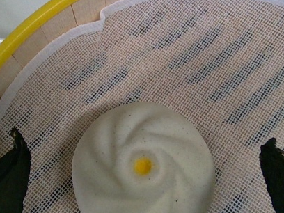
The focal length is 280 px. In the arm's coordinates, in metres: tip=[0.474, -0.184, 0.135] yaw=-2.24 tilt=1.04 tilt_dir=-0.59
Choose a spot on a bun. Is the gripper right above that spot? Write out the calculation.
Bun: pixel (142, 184)
Spot straight below the gripper: (141, 153)
Error right in the picture ≈ 0.000 m
Error up in the picture ≈ -0.011 m
Picture right, in the arm's axes = (cos(yaw), sin(yaw)) = (cos(-2.24), sin(-2.24)) = (-0.620, -0.784)
Picture up, in the arm's axes = (-sin(yaw), cos(yaw)) = (0.784, -0.620)
Move = error right * picture right + error up * picture up = 0.000 * (-0.620, -0.784) + (-0.011) * (0.784, -0.620) = (-0.009, 0.007) m
New position = tip + move = (0.474, -0.184) + (-0.009, 0.007) = (0.465, -0.177) m
Distance to move = sqrt((-0.009)^2 + 0.007^2) = 0.011 m
Lined up (within 0.02 m)? 0.011 < 0.02, so yes
